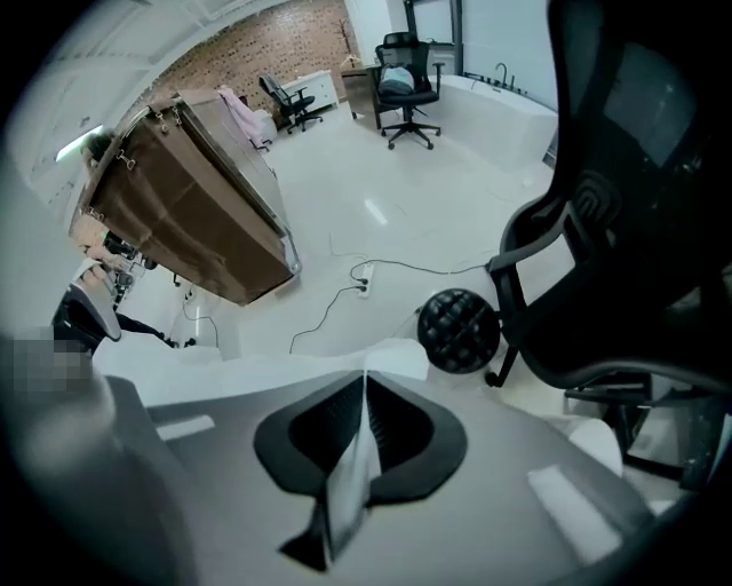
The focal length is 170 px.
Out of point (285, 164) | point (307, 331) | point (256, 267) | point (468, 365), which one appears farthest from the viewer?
point (285, 164)

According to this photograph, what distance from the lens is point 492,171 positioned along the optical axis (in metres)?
1.138

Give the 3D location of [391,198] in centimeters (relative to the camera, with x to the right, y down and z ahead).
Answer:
(18.8, -67.9, 120.2)

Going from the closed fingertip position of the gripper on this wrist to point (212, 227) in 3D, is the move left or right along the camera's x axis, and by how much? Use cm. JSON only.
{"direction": "left", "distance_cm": 52.6}

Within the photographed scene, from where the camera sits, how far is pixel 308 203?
4.459 feet

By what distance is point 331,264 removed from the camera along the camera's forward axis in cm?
108.6

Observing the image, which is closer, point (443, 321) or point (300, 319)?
point (443, 321)

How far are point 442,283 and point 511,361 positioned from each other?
1.717ft

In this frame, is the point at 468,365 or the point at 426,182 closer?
the point at 468,365

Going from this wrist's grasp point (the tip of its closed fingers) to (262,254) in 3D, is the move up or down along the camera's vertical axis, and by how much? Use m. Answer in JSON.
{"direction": "up", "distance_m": 0.205}

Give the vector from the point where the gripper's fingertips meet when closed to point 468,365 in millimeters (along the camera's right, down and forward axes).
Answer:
(379, 225, 445)

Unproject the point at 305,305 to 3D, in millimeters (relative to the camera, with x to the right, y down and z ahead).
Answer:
(-368, 94, 1020)

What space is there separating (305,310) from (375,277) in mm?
462

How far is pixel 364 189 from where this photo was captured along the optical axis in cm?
129.1

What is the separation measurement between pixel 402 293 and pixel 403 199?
0.728 meters

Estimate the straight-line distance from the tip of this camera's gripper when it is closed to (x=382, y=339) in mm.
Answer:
793

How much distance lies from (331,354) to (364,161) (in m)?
1.671

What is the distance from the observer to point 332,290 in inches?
40.27

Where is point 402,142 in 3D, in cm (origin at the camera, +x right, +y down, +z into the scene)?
(37.1, -153.7, 147.6)

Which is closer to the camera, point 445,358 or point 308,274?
point 445,358

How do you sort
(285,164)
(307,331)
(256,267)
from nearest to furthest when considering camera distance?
(256,267) → (307,331) → (285,164)

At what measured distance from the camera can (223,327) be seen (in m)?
1.079

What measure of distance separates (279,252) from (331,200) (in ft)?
2.374

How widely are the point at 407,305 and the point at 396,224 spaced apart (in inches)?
21.71

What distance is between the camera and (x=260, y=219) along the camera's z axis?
2.499 ft

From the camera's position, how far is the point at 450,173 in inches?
47.38

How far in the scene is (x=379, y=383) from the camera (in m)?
0.091
